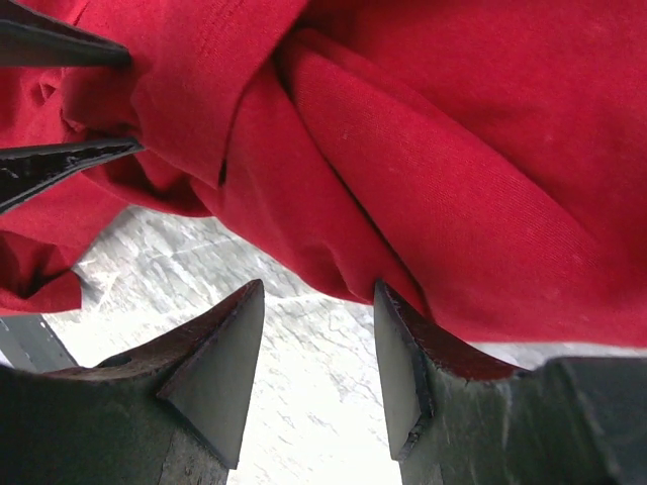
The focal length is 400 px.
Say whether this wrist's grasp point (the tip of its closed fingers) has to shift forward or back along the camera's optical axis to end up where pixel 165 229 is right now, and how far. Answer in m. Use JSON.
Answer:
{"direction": "forward", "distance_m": 0.099}

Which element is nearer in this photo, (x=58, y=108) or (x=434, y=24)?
(x=434, y=24)

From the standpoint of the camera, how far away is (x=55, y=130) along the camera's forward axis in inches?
8.65

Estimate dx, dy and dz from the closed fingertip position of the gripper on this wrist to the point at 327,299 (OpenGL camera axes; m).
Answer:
(0.003, -0.012, -0.058)

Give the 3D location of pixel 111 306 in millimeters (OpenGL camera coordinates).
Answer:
(-172, -52, -309)

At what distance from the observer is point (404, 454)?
8.6 centimetres

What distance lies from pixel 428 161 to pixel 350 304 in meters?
0.10

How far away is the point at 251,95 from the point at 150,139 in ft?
0.18

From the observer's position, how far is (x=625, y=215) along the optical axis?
127 millimetres

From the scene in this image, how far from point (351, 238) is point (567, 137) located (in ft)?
0.26

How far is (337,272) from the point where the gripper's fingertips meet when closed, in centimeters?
1.0

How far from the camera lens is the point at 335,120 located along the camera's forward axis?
0.13 m

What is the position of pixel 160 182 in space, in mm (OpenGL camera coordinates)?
(-86, 29, -198)

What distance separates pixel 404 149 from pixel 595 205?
0.225ft

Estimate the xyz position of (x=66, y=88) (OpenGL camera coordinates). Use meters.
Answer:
(-0.116, 0.066, -0.172)

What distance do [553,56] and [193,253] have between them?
20.6 cm

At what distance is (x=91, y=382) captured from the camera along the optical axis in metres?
0.04

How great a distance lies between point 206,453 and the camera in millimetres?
84

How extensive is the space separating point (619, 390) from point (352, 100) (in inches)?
4.27

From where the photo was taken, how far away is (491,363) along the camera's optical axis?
0.07 meters

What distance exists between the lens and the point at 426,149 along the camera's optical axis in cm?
11.7

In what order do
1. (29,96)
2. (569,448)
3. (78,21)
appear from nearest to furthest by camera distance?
(569,448) → (78,21) → (29,96)

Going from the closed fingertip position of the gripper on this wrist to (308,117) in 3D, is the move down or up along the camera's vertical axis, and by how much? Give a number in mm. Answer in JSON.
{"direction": "up", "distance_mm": 59}

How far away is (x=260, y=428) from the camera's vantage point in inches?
10.73

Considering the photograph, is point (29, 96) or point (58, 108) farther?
point (29, 96)

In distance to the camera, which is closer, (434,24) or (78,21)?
(434,24)

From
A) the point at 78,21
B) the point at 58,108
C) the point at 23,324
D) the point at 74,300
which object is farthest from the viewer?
the point at 23,324
